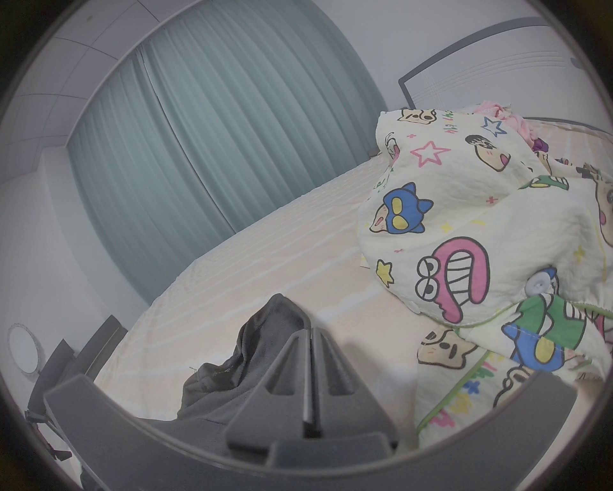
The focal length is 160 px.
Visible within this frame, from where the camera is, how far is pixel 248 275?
0.323 m

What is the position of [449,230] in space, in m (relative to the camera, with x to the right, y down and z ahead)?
(0.093, -0.010, 0.087)

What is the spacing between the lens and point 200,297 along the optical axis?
355 mm

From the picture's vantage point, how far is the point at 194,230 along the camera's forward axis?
1.319 meters

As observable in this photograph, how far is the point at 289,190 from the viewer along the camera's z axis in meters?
1.285

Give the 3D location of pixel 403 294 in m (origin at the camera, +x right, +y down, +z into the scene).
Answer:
(0.066, 0.033, 0.100)

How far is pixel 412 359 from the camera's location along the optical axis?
7.8cm

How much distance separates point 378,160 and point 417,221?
0.816 m

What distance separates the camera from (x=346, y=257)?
210 millimetres

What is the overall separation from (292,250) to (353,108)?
145.6 cm

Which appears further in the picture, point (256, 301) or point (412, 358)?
point (256, 301)

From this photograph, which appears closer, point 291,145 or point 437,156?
point 437,156

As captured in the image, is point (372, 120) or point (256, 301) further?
point (372, 120)

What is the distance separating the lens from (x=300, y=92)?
3.299ft

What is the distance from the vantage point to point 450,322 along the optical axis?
0.070 metres

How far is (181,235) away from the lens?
4.351 feet

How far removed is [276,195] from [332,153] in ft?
1.873

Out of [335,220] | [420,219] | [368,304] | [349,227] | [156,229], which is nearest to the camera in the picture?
[420,219]

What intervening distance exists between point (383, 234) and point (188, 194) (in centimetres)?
158.1

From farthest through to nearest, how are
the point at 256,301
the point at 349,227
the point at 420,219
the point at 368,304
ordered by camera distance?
the point at 349,227, the point at 256,301, the point at 368,304, the point at 420,219

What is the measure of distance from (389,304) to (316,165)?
1312 millimetres

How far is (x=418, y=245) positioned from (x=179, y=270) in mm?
1959

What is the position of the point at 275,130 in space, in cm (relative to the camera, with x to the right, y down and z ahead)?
(-23.6, -88.7, 110.5)
